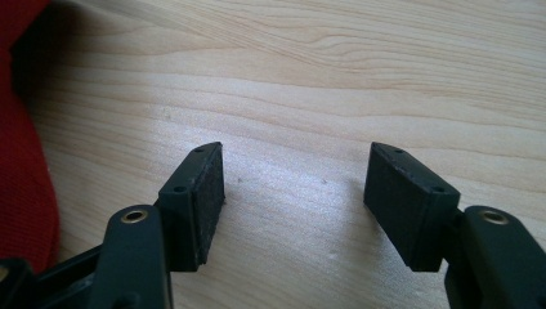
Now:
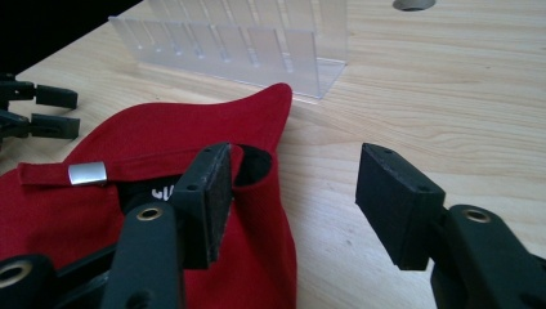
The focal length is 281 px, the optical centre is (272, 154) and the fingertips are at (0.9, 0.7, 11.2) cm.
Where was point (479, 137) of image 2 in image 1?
[371, 41]
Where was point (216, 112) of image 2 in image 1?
out of view
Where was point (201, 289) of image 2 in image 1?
out of view
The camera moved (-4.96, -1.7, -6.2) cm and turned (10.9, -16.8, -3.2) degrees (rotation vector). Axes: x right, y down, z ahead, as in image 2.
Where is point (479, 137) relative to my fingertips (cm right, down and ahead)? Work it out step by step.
In image 1: (371, 41)
Lens distortion: small
Corrected for the turn = (371, 41) rotated by (-10.9, 16.8, 3.2) degrees = (474, 95)
Parallax in y = 95 − 137 = -42 px
Pixels from centre = 95 − 154 = -59 px
Depth = (focal length × move down − pixels from centre × move ahead) ÷ parallax = (281 × (-1.7) − (-59) × (-6.2)) ÷ (-42) = (-477.7 − 365.8) ÷ (-42) = -843.5 ÷ (-42) = 20.1 cm
Right of the camera ≈ 15.0 cm
Down from the camera ≈ -1.2 cm
Offset = (right, down, depth) − fingertips = (15.0, -1.2, 20.1) − (0.9, 0.7, 11.2) = (14.1, -1.9, 8.9) cm
Between the fingers? no
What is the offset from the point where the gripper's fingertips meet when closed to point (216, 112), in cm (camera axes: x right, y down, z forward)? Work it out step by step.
In image 1: out of view, so can't triangulate
Depth ≈ 26.6 cm
Right of the camera = (x − centre x) × depth ÷ focal length = (216 − 272) × 26.6 ÷ 281 = -5.3 cm
Down from the camera = (y − centre y) × depth ÷ focal length = (112 − 154) × 26.6 ÷ 281 = -4.0 cm
Offset = (right, down, depth) − fingertips = (-5.3, -4.0, 26.6) − (0.9, 0.7, 11.2) = (-6.2, -4.7, 15.4) cm
Between the fingers? no
